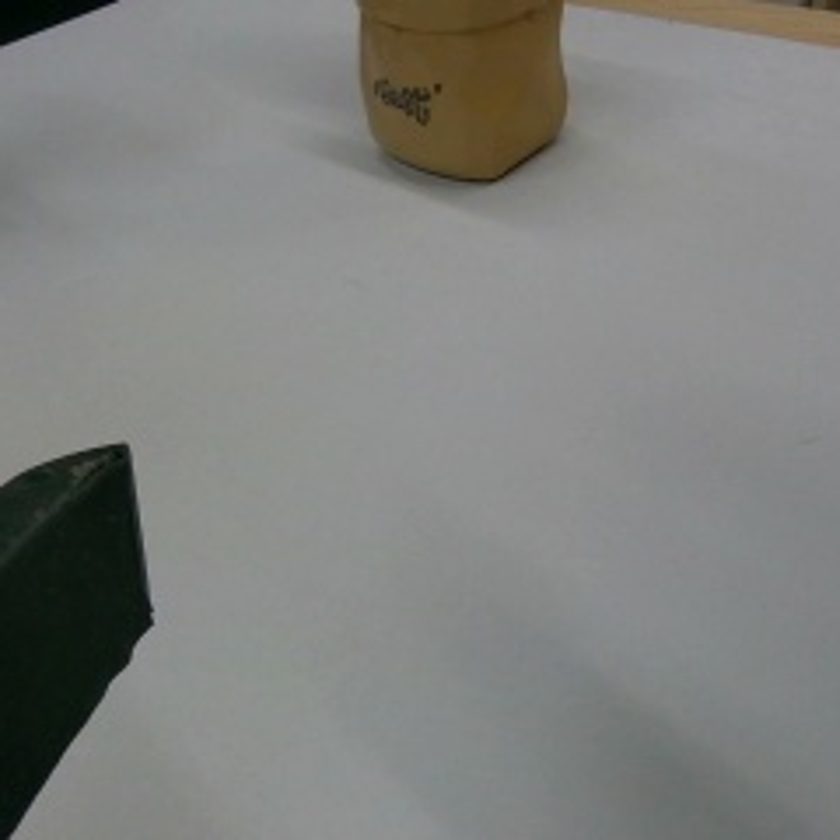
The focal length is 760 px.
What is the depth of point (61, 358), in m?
0.26
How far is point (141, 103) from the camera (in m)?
0.42
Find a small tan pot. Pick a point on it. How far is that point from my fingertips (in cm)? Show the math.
Where the fingertips would meet: at (503, 464), depth: about 11.2 cm
Small tan pot: at (463, 57), depth: about 26.7 cm
Ahead = object depth - fingertip depth = 26.7 - 11.2 = 15.5 cm
Right of the fingertips: about -0.2 cm
Down from the fingertips: about -13.4 cm
Total distance = sqrt(ahead^2 + right^2 + down^2) = sqrt(15.5^2 + (-0.2)^2 + (-13.4)^2) = 20.5 cm
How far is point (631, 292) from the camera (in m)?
0.24
